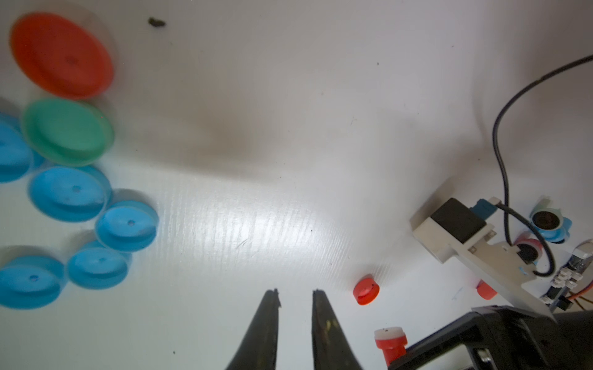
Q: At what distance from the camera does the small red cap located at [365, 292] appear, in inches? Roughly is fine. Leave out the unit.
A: 8
